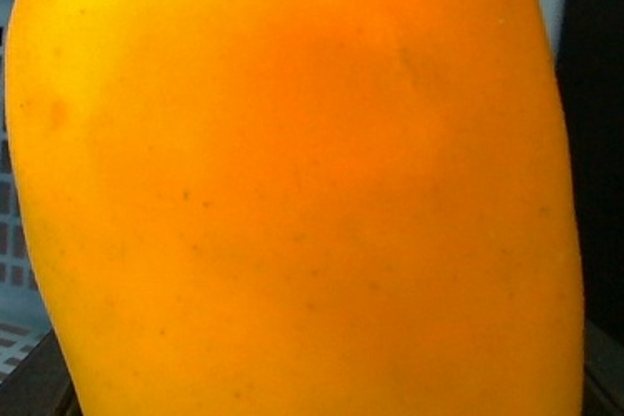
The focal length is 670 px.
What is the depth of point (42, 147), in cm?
6.4
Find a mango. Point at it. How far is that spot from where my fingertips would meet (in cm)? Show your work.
Where the fingertips would meet: pixel (299, 278), depth ≈ 10.0 cm
Mango: pixel (288, 142), depth ≈ 5.9 cm
Ahead = object depth − fingertip depth = 5.9 − 10.0 = -4.1 cm
Right of the fingertips ≈ -0.4 cm
Down from the fingertips ≈ -2.1 cm
Straight-line distance = √(ahead² + right² + down²) = √((-4.1)² + (-0.4)² + (-2.1)²) = 4.6 cm
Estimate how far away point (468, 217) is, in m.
0.060
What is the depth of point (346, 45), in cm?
5.9
